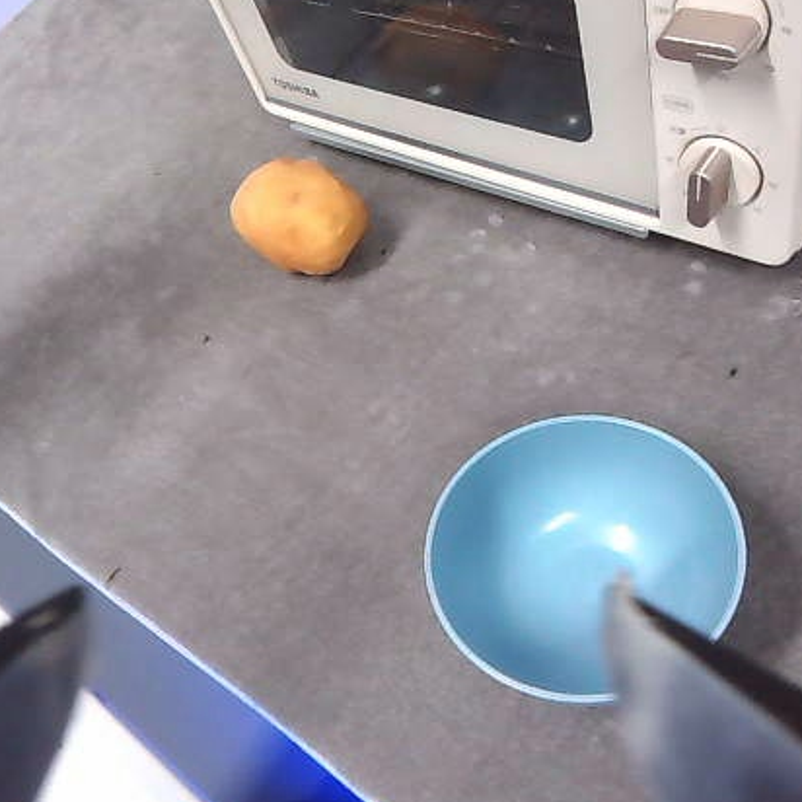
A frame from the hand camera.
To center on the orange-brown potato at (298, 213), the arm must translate left.
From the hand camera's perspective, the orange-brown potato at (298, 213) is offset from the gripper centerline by 1.2 centimetres up.
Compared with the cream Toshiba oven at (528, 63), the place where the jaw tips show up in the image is lower.
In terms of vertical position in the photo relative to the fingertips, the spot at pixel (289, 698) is further down.
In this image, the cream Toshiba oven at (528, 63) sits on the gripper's right.
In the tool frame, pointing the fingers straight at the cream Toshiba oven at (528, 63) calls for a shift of 8.5 centimetres right and 8.7 centimetres up.
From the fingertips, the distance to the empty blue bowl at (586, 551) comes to 28.6 centimetres.
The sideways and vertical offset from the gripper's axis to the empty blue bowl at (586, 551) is 10.8 centimetres right and 11.9 centimetres down.
